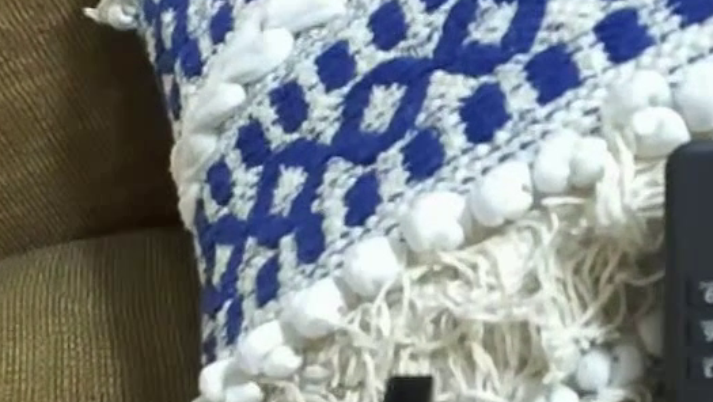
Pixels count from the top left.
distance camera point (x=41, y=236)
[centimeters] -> About 64.3 cm.
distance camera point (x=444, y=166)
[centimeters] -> About 27.9 cm.
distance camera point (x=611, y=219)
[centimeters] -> About 23.1 cm.
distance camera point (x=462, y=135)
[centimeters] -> About 28.1 cm.
